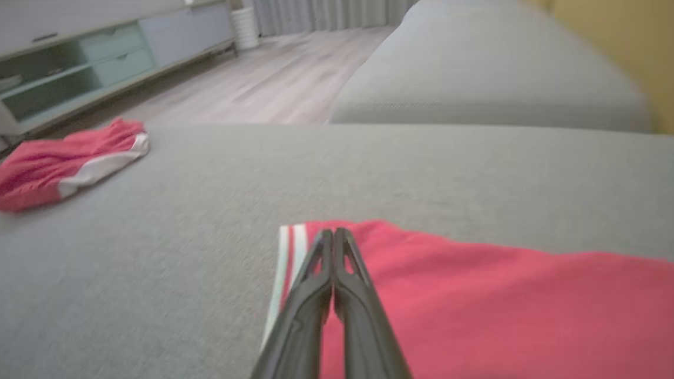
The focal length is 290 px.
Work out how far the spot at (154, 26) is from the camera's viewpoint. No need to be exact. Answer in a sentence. From where the picture was taken, the spot at (154, 26) is about 213 cm away.
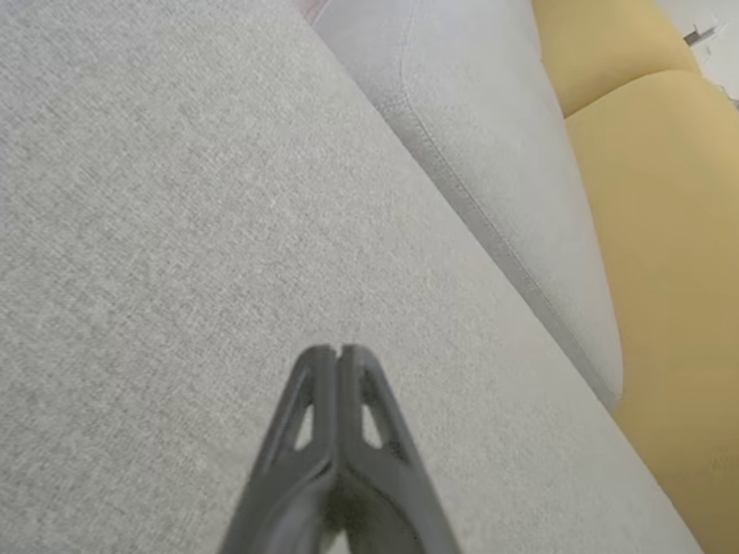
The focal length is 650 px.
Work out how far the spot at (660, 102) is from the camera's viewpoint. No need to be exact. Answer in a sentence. From where the picture was taken, the spot at (660, 102) is about 152 cm away.
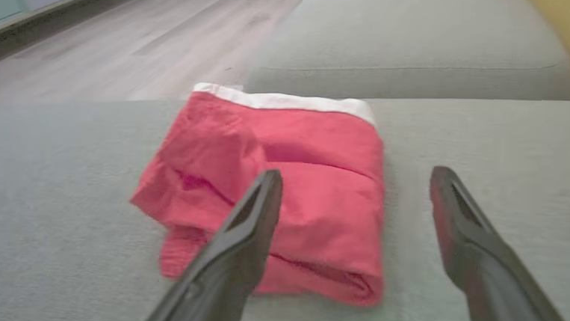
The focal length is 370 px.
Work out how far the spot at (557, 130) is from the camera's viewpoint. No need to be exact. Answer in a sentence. From where the picture was taken, the spot at (557, 130) is about 29 cm away.
